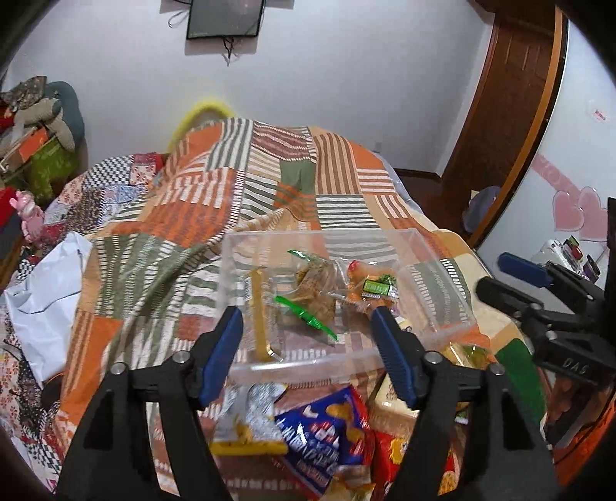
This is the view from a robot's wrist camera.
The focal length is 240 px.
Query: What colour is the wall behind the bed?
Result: The wall behind the bed is white.
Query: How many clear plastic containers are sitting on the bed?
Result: There is one clear plastic container on the bed.
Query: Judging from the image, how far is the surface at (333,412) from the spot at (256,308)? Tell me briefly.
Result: Around 4.9 in.
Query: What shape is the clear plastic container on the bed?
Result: Rectangular, like an open box
